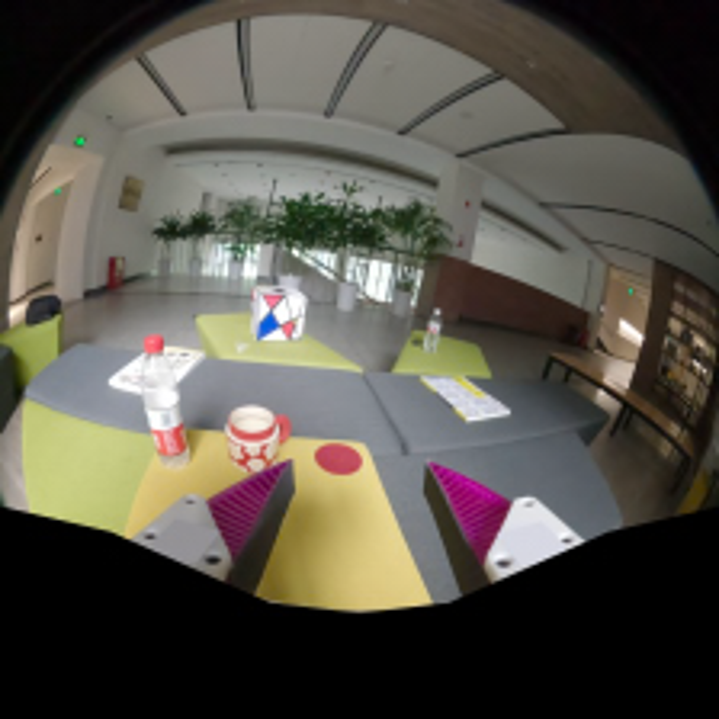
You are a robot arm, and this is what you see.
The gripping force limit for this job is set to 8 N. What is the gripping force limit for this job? 8 N
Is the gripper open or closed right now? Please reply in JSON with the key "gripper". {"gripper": "open"}
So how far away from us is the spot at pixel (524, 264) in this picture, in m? 8.22 m or so.
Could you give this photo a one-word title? Lounge
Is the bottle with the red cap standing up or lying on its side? It is standing upright.
